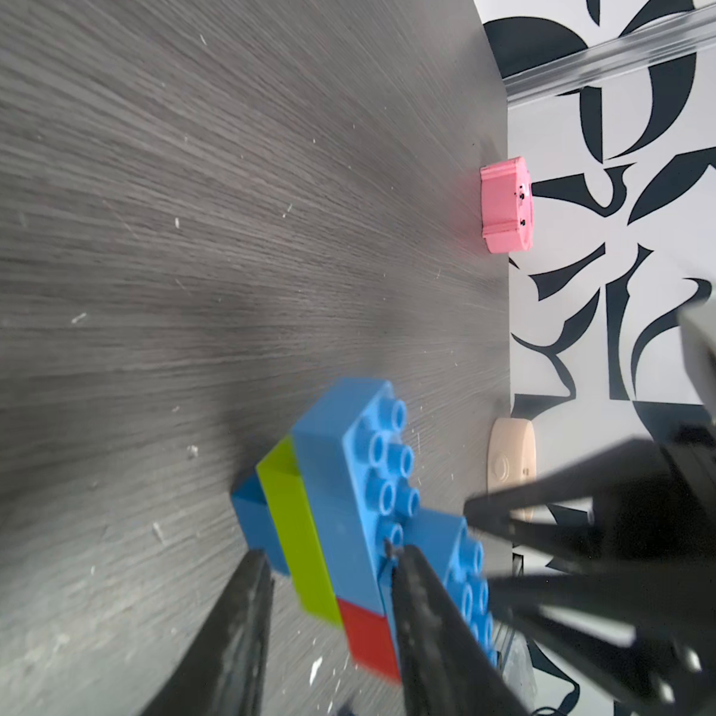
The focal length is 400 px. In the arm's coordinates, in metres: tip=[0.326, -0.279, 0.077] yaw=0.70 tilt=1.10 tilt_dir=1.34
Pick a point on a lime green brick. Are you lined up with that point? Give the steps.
Lime green brick: at (309, 570)
Going straight down, the gripper lands at: (170, 524)
Offset right in the image ≈ 0.024 m
Offset up in the image ≈ -0.014 m
Image right, in the arm's axes = (cos(yaw), sin(yaw)) = (cos(0.70), sin(0.70)) = (0.765, 0.644)
Image up, in the arm's axes = (-sin(yaw), cos(yaw)) = (-0.644, 0.765)
Move = offset right * image right + offset up * image up = 0.024 * (0.765, 0.644) + (-0.014) * (-0.644, 0.765) = (0.027, 0.005) m
New position = tip + move = (0.326, -0.279) + (0.027, 0.005) = (0.353, -0.274) m
Length of the move = sqrt(0.027^2 + 0.005^2) = 0.027 m
Lined up (within 0.02 m)? 0.027 >= 0.02, so no
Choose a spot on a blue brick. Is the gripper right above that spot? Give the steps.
Blue brick: at (357, 460)
Going straight down, the gripper lands at: (170, 524)
Offset right in the image ≈ 0.012 m
Offset up in the image ≈ 0.023 m
Image right, in the arm's axes = (cos(yaw), sin(yaw)) = (cos(0.70), sin(0.70)) = (0.765, 0.644)
Image up, in the arm's axes = (-sin(yaw), cos(yaw)) = (-0.644, 0.765)
Move = offset right * image right + offset up * image up = 0.012 * (0.765, 0.644) + 0.023 * (-0.644, 0.765) = (-0.006, 0.025) m
New position = tip + move = (0.326, -0.279) + (-0.006, 0.025) = (0.320, -0.254) m
Length of the move = sqrt((-0.006)^2 + 0.025^2) = 0.026 m
Lined up (within 0.02 m)? 0.026 >= 0.02, so no
